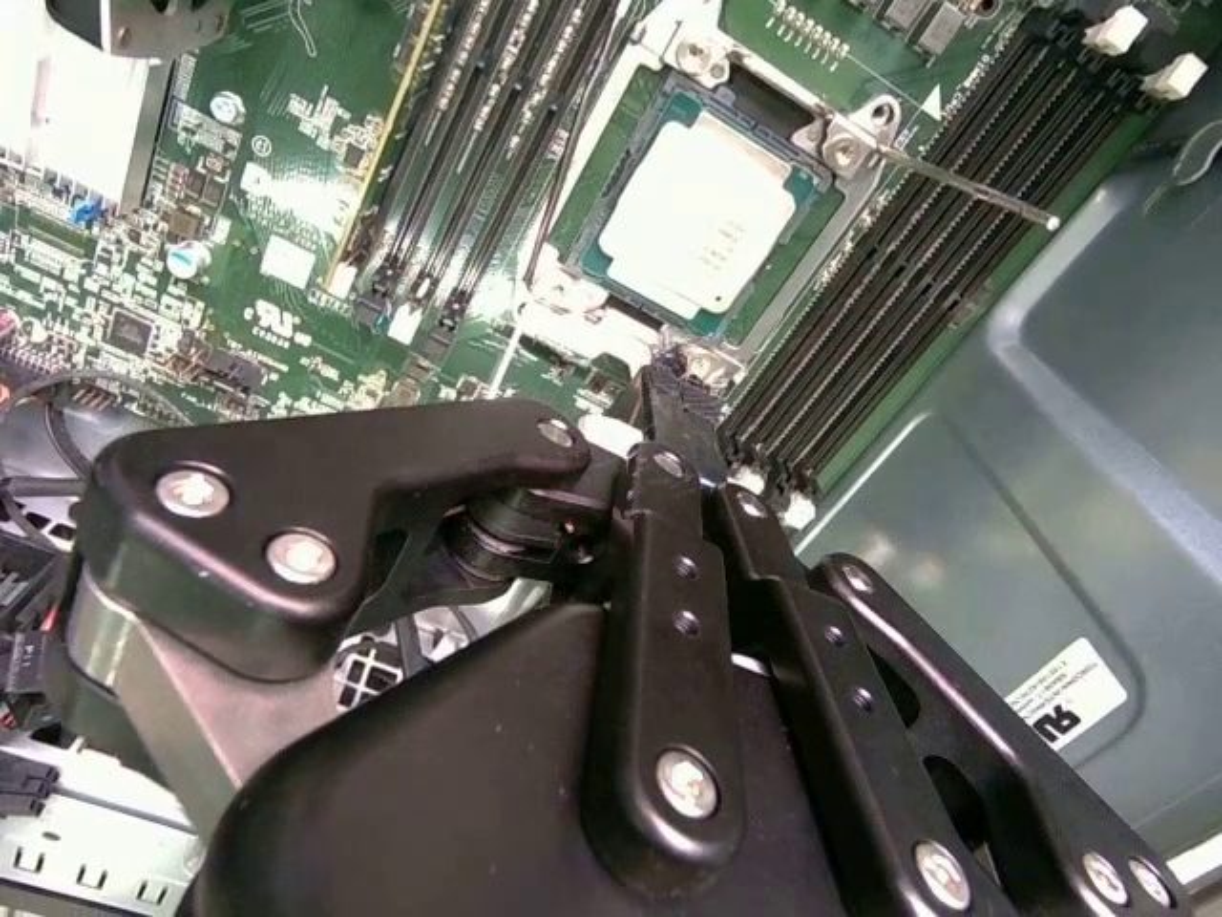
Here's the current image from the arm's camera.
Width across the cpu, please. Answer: 43 mm
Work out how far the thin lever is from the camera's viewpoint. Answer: 158 mm
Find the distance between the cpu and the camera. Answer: 201 mm
